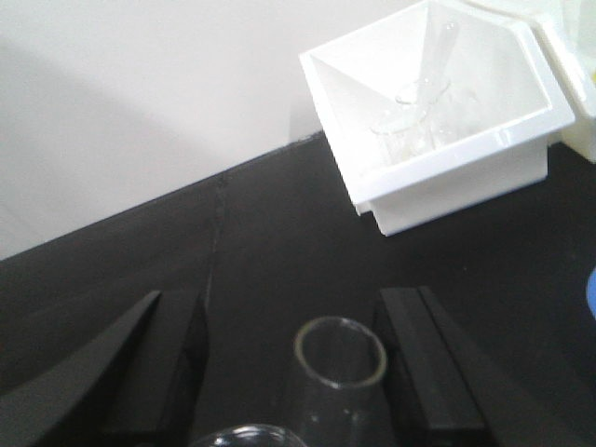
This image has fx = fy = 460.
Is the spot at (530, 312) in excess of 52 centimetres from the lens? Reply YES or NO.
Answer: NO.
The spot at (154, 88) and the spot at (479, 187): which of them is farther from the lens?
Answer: The spot at (154, 88).
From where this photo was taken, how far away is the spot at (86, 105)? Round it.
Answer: 57 centimetres.
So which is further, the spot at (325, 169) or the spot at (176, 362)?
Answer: The spot at (325, 169).
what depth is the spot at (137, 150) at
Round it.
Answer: 60 centimetres.
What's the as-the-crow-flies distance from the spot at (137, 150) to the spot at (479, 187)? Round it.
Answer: 43 centimetres.
